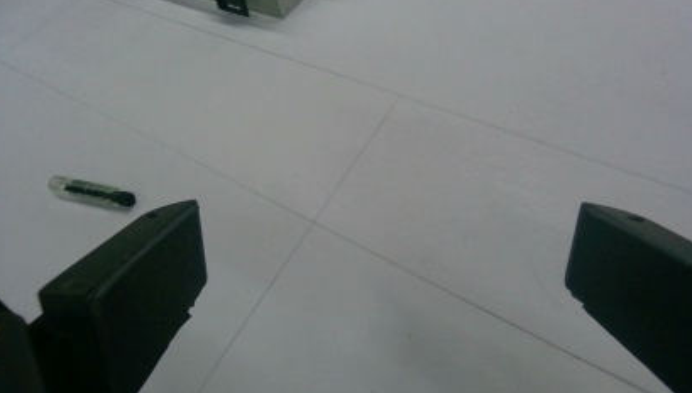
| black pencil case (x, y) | not in this picture |
| measured depth of the spot at pixel [198, 199] (centimeters) | 20 |
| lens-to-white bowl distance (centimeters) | not in the image |
